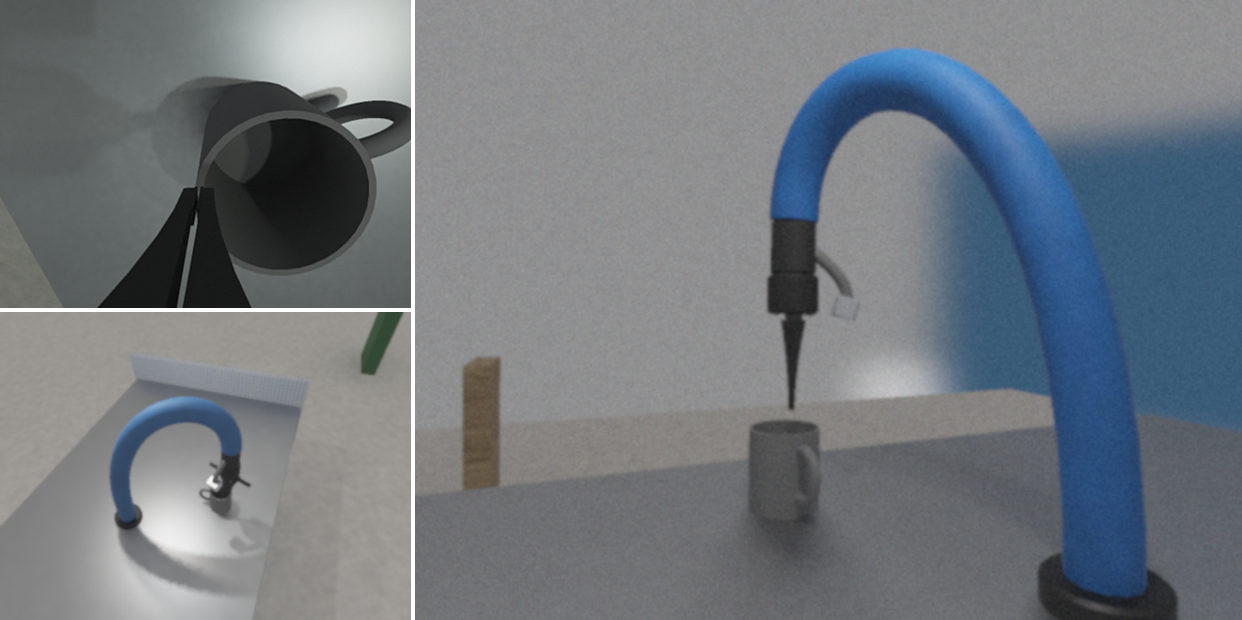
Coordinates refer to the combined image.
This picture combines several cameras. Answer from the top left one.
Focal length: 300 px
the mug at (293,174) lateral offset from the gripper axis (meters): right: 0.055
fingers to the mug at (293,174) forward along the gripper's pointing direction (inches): 3.5
